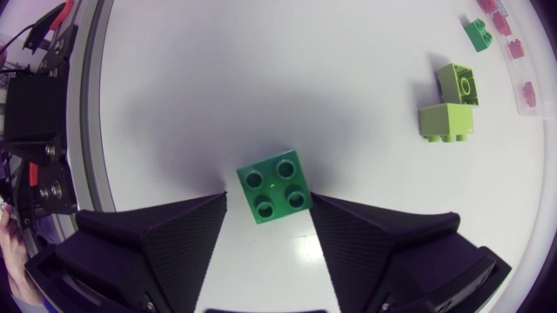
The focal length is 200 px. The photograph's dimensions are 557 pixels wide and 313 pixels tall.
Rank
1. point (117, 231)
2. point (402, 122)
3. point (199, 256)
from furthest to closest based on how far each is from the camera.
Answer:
point (402, 122) → point (199, 256) → point (117, 231)

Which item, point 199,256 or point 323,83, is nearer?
point 199,256

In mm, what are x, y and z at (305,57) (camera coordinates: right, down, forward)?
(22, -56, 114)

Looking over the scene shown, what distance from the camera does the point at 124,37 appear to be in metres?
0.119

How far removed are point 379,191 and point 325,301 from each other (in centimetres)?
9.8

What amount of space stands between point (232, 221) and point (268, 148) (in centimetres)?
5.2

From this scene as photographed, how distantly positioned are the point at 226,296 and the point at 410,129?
0.607ft

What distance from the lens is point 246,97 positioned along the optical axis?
0.116m

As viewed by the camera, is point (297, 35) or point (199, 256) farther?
point (297, 35)

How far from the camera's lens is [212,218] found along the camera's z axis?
0.097 metres

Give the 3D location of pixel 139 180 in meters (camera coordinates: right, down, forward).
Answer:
(-0.096, 0.025, 0.121)

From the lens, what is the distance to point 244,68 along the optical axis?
0.116 m

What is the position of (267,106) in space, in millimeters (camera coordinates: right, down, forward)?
(-2, -24, 116)

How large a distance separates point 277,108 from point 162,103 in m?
0.078

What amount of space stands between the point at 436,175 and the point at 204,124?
0.566ft

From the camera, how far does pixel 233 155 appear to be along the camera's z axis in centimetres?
11.7

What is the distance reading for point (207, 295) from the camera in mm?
122

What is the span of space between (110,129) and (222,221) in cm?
11.6

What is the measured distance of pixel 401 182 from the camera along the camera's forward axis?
0.113 meters

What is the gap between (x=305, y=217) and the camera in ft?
0.383

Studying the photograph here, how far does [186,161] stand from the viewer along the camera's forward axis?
0.119 m

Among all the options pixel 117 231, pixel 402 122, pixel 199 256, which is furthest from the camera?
pixel 402 122

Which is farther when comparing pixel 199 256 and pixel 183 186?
pixel 183 186
